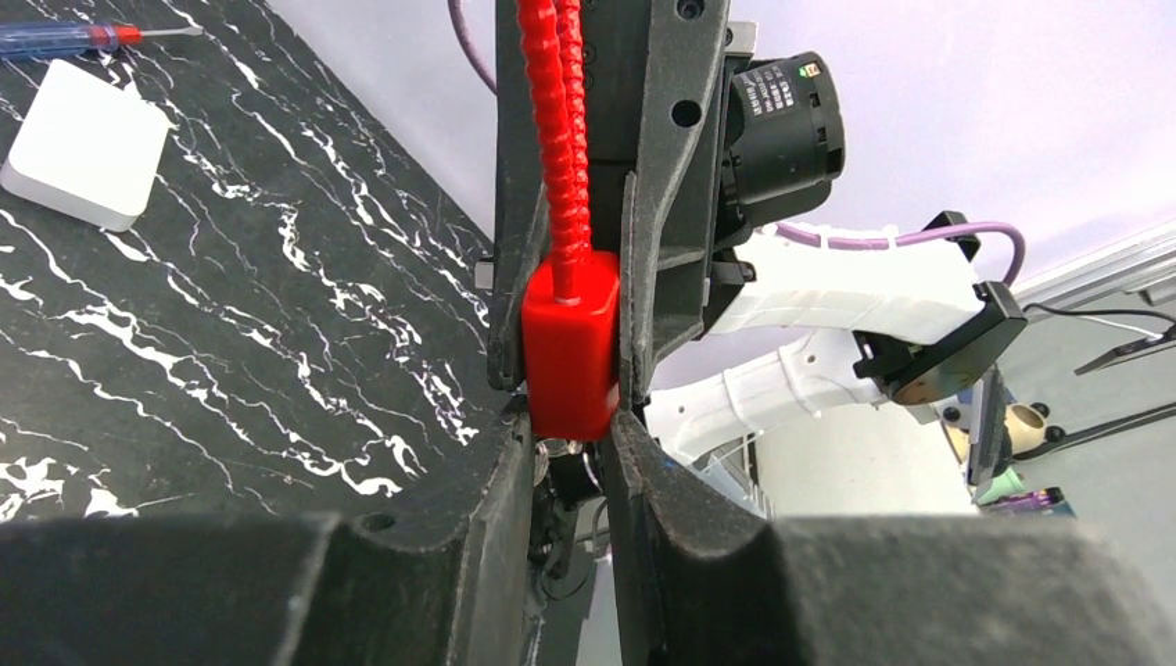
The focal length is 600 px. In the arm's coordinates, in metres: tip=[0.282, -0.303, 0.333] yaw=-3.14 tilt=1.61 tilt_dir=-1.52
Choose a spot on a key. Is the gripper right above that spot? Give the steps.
Key: at (570, 354)
Going straight down, the gripper lands at: (88, 650)
Offset right in the picture ≈ -0.025 m, after correcting for the viewing angle (in raw pixels, the point is right of the landing spot)
Offset up in the picture ≈ -0.012 m, after correcting for the viewing angle (in raw pixels, the point is above the landing spot)
Picture right, in the arm's axes = (cos(yaw), sin(yaw)) = (cos(-3.14), sin(-3.14)) = (-1.000, -0.002)
Picture up, in the arm's axes = (-sin(yaw), cos(yaw)) = (0.002, -1.000)
Move = offset right * picture right + offset up * picture up = -0.025 * (-1.000, -0.002) + (-0.012) * (0.002, -1.000) = (0.025, 0.012) m
Goal = tip + move = (0.282, -0.303) + (0.025, 0.012) = (0.307, -0.291) m
Distance to move = sqrt(0.025^2 + 0.012^2) = 0.028 m
Lined up (within 0.02 m)? 0.028 >= 0.02, so no
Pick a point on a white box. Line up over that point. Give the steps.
White box: at (83, 139)
Going straight down, the gripper lands at: (88, 650)
Offset right in the picture ≈ -0.151 m
Offset up in the picture ≈ 0.265 m
Picture right, in the arm's axes = (cos(yaw), sin(yaw)) = (cos(-3.14), sin(-3.14)) = (-1.000, -0.002)
Picture up, in the arm's axes = (-sin(yaw), cos(yaw)) = (0.002, -1.000)
Move = offset right * picture right + offset up * picture up = -0.151 * (-1.000, -0.002) + 0.265 * (0.002, -1.000) = (0.152, -0.265) m
Goal = tip + move = (0.282, -0.303) + (0.152, -0.265) = (0.434, -0.568) m
Distance to move = sqrt(0.152^2 + (-0.265)^2) = 0.305 m
Lined up to begin with (within 0.02 m)? 0.305 >= 0.02, so no
